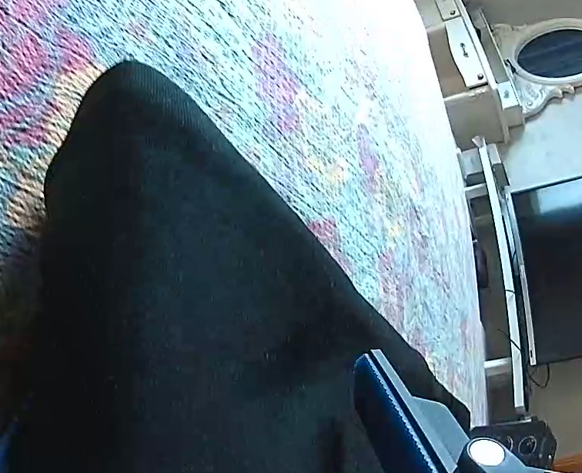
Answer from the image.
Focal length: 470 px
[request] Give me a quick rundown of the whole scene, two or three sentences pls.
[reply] A piece of black fabric fills much of the foreground, lying over a multicoloured, textured surface. Pale furniture and a dark flat screen are off to the right, and the view is tilted. Part of what looks like the gripper shows at the bottom right.
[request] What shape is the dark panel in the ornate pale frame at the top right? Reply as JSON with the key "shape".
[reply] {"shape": "oval"}
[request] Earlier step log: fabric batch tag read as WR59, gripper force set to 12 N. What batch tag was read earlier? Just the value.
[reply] WR59
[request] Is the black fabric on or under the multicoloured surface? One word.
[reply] on
[request] Say the depth of the black TV at (569, 267). Answer in cm. Answer in JSON.
[reply] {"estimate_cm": 184}
[request] Length of the straight line joining the black TV at (569, 267) and the point at (475, 82) (cm)? Answer in JSON.
[reply] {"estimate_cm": 110}
